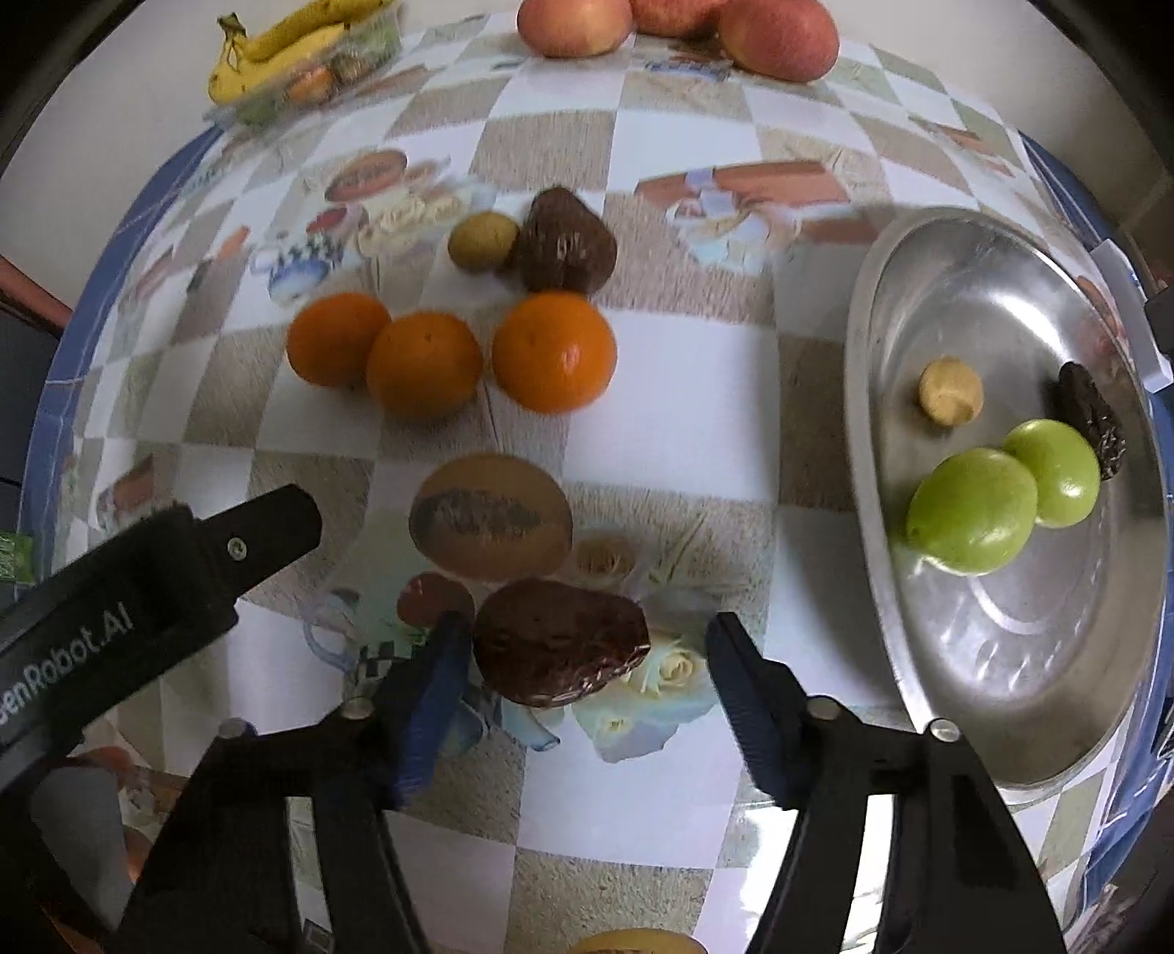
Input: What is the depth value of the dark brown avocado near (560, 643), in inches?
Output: around 4 in
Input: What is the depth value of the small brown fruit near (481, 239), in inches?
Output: around 5 in
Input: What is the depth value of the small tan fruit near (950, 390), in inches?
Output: around 4 in
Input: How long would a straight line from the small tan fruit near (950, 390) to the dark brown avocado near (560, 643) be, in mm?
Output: around 144 mm
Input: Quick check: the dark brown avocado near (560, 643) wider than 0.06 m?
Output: nope
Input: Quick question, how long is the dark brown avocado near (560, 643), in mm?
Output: around 44 mm
